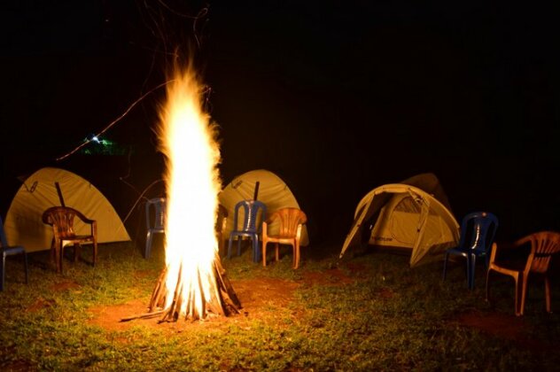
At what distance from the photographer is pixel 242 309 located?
7.12m

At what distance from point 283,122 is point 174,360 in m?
32.7

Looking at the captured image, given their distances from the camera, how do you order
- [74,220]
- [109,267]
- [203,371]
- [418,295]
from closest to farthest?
[203,371]
[418,295]
[109,267]
[74,220]

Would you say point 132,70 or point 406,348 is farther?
point 132,70

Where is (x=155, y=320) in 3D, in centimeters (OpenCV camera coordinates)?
(-164, 177, 664)

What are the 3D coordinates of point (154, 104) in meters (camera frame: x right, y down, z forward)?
(-8.92, -5.77, 35.75)

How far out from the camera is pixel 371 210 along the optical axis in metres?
10.6

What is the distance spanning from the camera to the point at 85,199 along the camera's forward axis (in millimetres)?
11398

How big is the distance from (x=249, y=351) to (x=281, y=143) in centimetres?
3113

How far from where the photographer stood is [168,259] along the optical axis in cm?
714

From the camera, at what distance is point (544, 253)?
7043mm

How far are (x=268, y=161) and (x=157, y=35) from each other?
26833mm

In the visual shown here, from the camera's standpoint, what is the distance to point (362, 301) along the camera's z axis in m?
7.61

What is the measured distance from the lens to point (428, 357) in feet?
18.1

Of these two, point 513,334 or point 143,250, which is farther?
point 143,250

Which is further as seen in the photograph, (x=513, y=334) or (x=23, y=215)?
(x=23, y=215)

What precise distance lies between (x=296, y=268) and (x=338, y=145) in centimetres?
2649

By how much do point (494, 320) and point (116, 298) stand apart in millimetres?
5479

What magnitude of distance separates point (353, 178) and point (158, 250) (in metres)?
19.3

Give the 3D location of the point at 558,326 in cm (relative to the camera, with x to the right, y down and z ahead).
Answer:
(364, 183, 656)

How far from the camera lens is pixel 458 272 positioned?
31.0 ft

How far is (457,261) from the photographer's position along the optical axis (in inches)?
398

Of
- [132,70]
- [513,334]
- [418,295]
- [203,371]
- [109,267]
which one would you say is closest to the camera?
[203,371]
